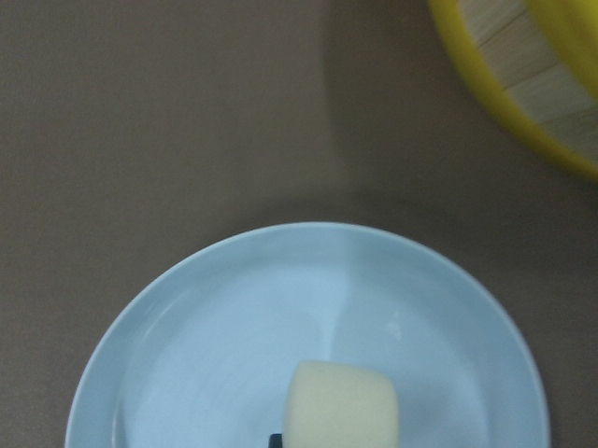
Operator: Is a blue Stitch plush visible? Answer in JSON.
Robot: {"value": false}
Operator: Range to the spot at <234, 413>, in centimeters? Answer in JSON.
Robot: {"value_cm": 19}
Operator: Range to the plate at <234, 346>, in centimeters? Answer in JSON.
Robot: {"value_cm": 19}
